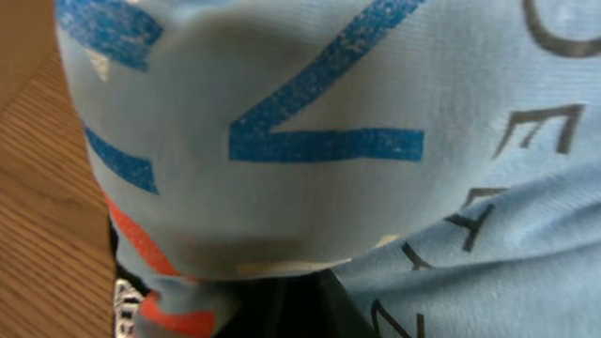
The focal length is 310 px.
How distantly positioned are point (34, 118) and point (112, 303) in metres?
0.155

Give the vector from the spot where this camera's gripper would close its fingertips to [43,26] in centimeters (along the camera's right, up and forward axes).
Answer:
(-19.1, 14.0, 13.0)

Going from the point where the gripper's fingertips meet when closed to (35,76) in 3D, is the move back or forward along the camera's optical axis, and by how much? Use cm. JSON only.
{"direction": "forward", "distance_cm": 14.1}

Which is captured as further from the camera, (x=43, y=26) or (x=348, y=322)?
(x=43, y=26)

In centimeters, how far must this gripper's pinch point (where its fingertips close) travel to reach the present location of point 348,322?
3.8

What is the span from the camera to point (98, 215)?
0.211 metres

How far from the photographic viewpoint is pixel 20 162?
227 millimetres

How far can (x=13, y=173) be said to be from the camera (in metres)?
0.225

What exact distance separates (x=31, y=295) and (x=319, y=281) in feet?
0.763

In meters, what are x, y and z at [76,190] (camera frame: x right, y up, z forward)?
(-0.161, -0.015, 0.217)

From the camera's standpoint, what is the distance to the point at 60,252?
8.25 inches

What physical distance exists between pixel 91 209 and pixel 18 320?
8.3 cm

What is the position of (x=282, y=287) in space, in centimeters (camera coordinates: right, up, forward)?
(-0.5, -2.9, 7.5)

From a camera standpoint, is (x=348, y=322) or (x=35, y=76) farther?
(x=35, y=76)

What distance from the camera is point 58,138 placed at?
227mm

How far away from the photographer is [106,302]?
0.200 meters

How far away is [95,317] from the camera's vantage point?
0.198 metres

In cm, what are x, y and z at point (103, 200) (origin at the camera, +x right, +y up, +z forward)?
(-14.0, -2.2, 21.4)

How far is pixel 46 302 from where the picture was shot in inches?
7.98

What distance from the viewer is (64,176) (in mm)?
220

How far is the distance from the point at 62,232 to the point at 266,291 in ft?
0.699

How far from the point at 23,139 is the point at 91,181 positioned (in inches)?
2.74

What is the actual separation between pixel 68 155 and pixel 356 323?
0.818 ft
